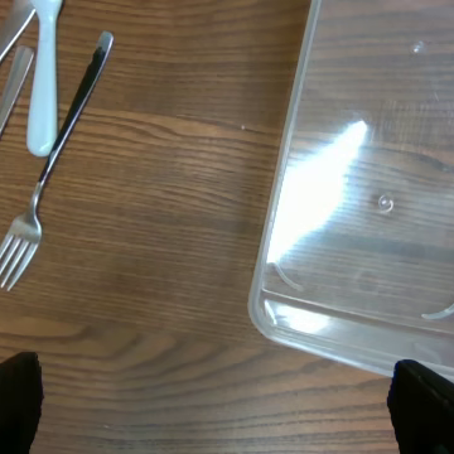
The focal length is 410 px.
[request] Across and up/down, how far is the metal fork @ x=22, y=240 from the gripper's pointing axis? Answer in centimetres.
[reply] left by 14.4 centimetres, down by 6.8 centimetres
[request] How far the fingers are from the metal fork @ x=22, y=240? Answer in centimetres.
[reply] 25.2 centimetres
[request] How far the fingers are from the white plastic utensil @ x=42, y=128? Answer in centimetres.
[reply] 26.4 centimetres
